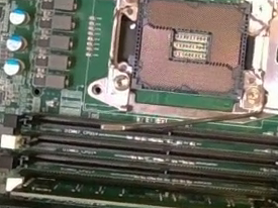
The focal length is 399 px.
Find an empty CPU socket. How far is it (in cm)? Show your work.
Location: (187, 43)
Opposite edges: (138, 40), (244, 50)
Size in the image = √((244 − 138)² + (50 − 40)²) = 106 px
True size ≈ 5.7 cm
Depth = focal length × true size / size in the image = 399 × 5.7 / 106 = 21.5 cm
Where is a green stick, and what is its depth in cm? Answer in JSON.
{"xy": [153, 194], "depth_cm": 20.2}
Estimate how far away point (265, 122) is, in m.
0.21
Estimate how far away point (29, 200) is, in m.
0.21
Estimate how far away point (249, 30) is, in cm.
21.5
